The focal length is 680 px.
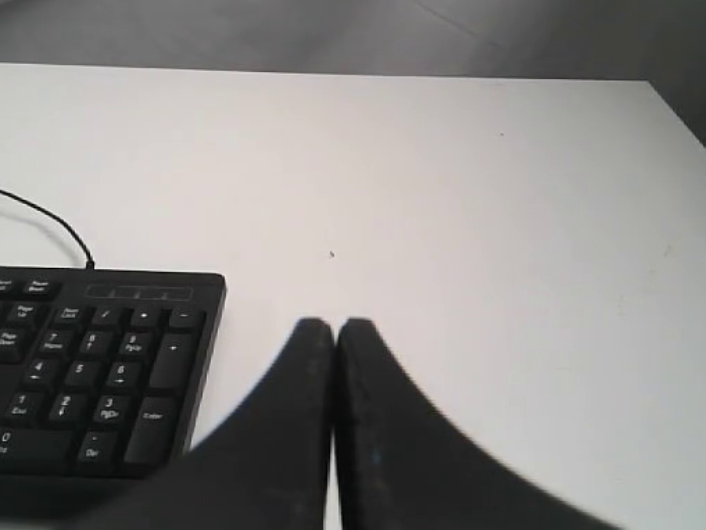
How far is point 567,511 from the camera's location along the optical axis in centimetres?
6.4

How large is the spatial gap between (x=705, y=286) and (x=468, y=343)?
0.163m

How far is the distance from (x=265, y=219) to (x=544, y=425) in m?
0.224

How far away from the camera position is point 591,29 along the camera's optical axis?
2.909 ft

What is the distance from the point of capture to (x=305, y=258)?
435 millimetres

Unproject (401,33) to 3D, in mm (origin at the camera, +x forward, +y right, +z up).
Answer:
(882, 64, 303)

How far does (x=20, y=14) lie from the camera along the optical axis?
84.5 cm

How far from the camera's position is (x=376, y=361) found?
100 mm

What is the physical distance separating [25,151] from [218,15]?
1.359 ft

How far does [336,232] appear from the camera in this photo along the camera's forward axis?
0.460 m

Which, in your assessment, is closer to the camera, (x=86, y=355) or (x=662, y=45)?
(x=86, y=355)

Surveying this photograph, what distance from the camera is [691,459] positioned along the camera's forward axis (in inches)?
13.13

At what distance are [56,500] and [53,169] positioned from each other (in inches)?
11.91

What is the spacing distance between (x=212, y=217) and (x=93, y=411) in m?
0.190

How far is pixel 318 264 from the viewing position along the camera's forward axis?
1.418 ft

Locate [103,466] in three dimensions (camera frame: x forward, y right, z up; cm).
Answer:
(28.4, -10.2, -8.2)

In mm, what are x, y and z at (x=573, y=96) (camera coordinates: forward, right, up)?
(653, 210, 161)

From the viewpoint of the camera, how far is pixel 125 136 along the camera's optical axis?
55.4 centimetres

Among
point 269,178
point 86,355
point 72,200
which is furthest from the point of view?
point 269,178

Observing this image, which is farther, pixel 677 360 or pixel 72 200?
pixel 72 200

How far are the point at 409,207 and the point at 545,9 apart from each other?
20.33 inches

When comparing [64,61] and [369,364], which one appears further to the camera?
[64,61]

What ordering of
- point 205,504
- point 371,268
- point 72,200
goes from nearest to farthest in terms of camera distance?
point 205,504
point 371,268
point 72,200
